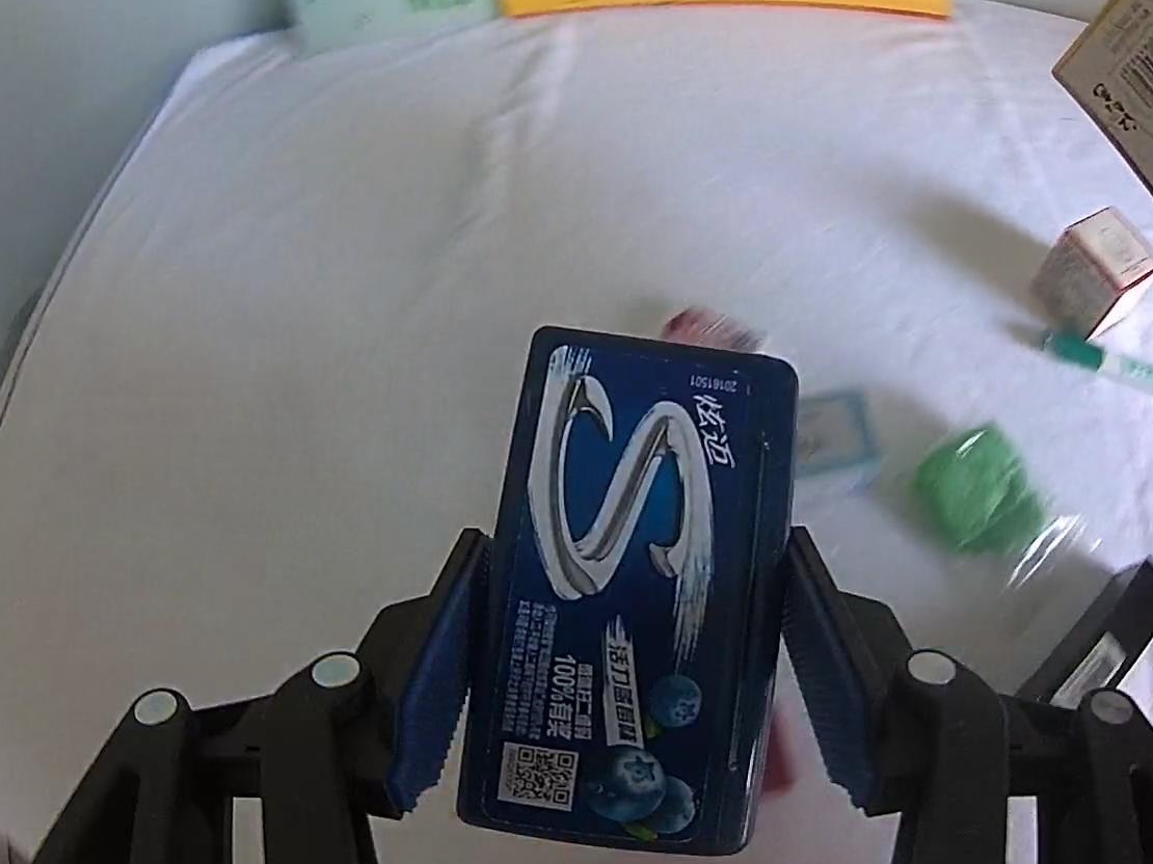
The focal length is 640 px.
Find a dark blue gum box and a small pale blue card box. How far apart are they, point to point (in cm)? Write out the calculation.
Dark blue gum box: pixel (643, 581), depth ≈ 10.7 cm
Small pale blue card box: pixel (831, 441), depth ≈ 21.7 cm
Offset across the image ≈ 6.8 cm
Depth offset = 21.7 - 10.7 = 11.0 cm
Total distance = sqrt(offset across the image^2 + depth offset^2) = sqrt(6.8^2 + 11.0^2) = 12.9 cm
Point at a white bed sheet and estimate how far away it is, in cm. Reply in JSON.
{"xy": [320, 331], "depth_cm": 28.7}
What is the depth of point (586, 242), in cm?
29.7
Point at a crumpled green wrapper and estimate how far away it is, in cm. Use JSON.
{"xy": [981, 485], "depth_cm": 21.5}
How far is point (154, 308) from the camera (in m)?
0.310
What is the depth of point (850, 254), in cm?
28.3
